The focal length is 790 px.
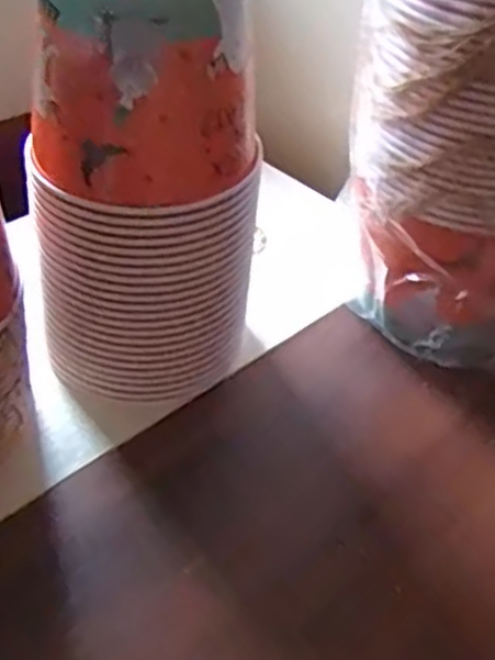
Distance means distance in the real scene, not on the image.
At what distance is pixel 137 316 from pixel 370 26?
0.272m

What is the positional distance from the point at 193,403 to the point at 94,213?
0.583 feet

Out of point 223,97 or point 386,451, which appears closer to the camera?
point 223,97

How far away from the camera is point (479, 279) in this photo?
606 mm

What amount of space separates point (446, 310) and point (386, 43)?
205 millimetres

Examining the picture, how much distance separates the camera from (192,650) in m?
0.482

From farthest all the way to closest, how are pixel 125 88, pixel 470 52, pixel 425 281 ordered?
pixel 425 281 → pixel 470 52 → pixel 125 88

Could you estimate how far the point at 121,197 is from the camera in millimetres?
487

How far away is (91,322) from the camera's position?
569mm

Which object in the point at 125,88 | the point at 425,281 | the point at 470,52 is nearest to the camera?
the point at 125,88

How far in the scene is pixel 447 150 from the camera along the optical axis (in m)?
0.545

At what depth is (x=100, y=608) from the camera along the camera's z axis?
49.1 cm

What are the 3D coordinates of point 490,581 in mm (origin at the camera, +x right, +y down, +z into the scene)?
(148, 152, 527)

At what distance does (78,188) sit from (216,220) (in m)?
0.098

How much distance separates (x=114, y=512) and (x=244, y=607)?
10.3 cm

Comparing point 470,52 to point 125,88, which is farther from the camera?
point 470,52

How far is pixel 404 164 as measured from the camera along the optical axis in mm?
573

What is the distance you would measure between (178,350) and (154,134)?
190 millimetres

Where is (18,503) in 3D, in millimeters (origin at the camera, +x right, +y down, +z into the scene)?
(-152, 113, 534)

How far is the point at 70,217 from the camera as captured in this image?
1.668 ft

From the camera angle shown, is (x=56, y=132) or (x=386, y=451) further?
(x=386, y=451)

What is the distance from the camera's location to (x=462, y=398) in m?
0.644

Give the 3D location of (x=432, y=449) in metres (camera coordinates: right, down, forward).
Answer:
(0.133, 0.084, 0.603)
